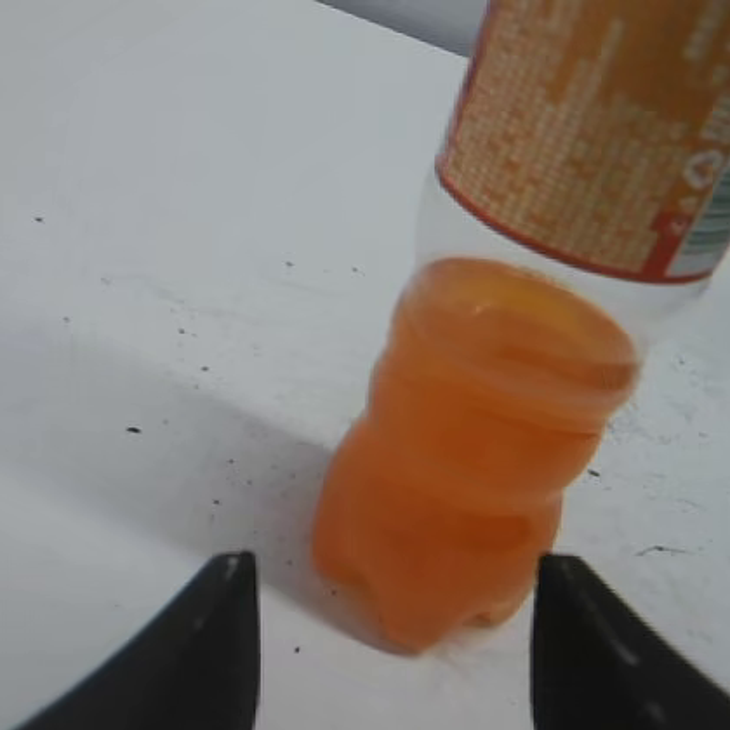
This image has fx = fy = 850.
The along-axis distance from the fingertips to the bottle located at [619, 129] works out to 43 millimeters.
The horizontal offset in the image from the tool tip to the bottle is 36 millimeters right.
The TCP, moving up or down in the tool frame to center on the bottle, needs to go 62 millimeters up.
